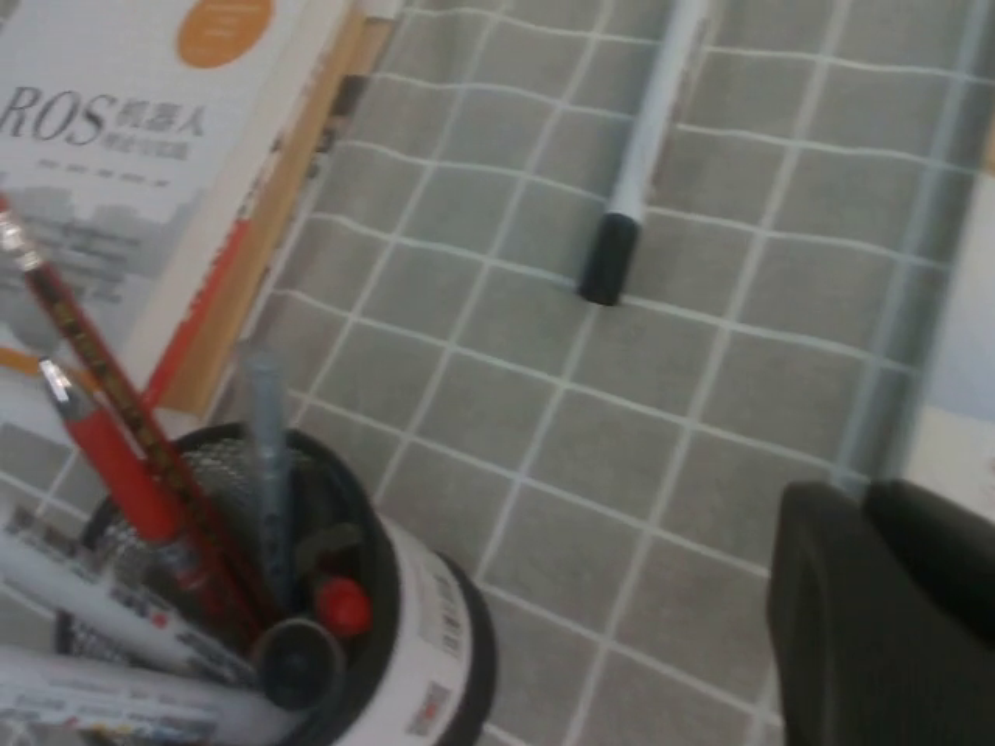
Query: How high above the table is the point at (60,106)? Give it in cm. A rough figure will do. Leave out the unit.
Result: 4
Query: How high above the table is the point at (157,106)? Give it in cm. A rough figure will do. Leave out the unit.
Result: 4
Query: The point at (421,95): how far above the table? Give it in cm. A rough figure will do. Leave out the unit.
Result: 0
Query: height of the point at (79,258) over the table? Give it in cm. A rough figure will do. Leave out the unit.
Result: 4
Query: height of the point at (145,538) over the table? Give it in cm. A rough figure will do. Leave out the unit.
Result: 9
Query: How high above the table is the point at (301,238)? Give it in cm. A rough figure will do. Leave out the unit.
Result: 0
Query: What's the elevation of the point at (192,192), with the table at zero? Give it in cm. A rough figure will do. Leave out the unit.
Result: 4
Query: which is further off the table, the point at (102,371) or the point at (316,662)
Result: point at (102,371)
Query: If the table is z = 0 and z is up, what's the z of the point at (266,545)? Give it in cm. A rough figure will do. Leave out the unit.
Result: 8
